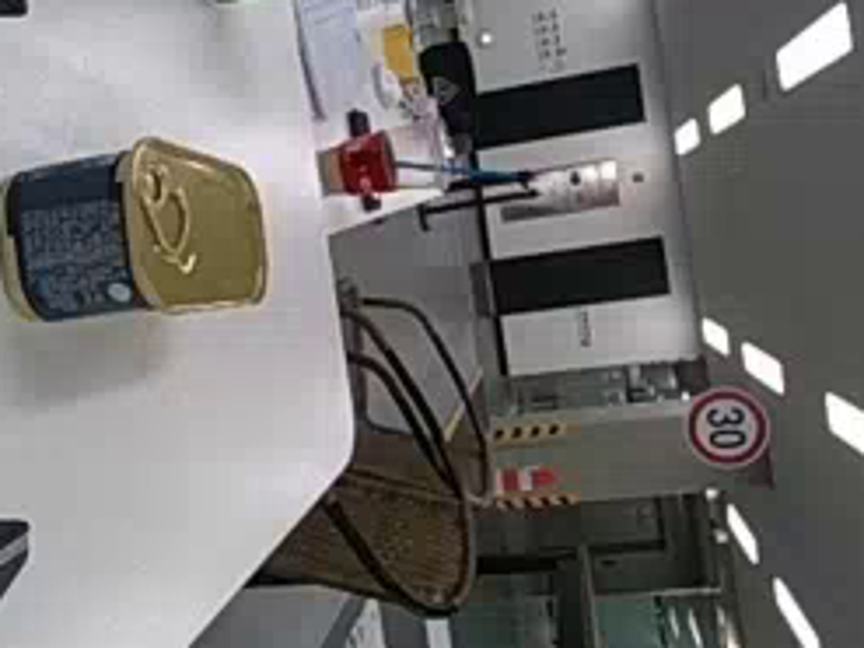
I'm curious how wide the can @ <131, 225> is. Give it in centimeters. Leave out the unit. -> 4.6
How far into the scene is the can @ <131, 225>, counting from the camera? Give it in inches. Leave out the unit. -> 8.9
